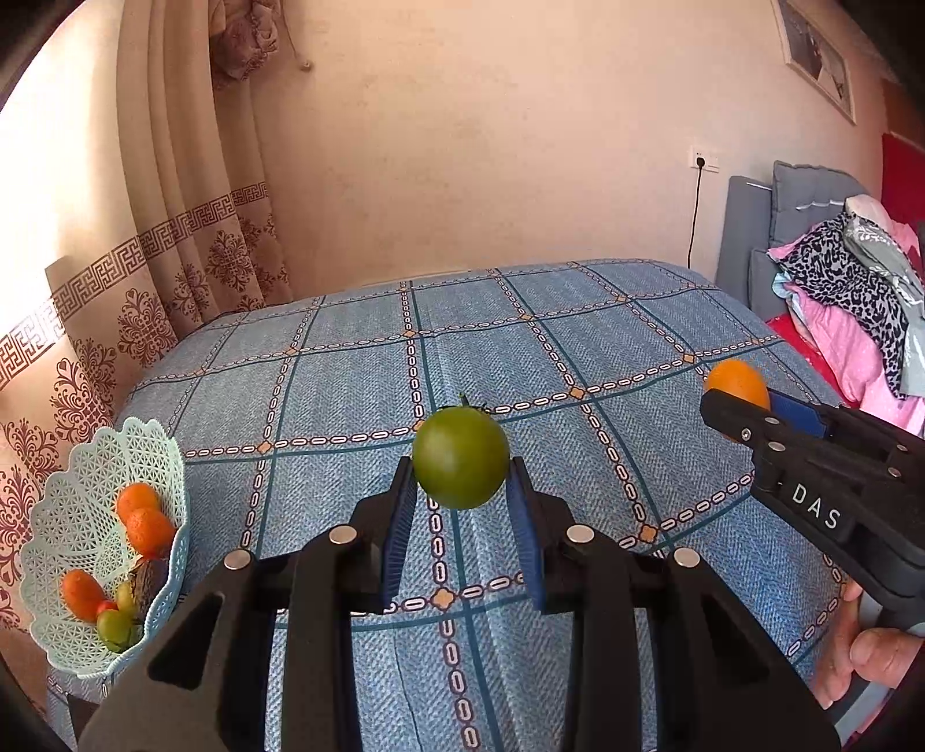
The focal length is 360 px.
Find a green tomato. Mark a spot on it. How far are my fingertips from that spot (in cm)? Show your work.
Where the fingertips would meet: pixel (457, 472), depth ≈ 13.1 cm
Green tomato: pixel (461, 453), depth ≈ 10.3 cm
Ahead = object depth - fingertip depth = 10.3 - 13.1 = -2.8 cm
Right of the fingertips ≈ 0.1 cm
Down from the fingertips ≈ -1.3 cm
Total distance = √(ahead² + right² + down²) = √((-2.8)² + 0.1² + (-1.3)²) = 3.1 cm
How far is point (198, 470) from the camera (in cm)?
22.7
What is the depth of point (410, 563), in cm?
18.1
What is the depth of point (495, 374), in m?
0.302
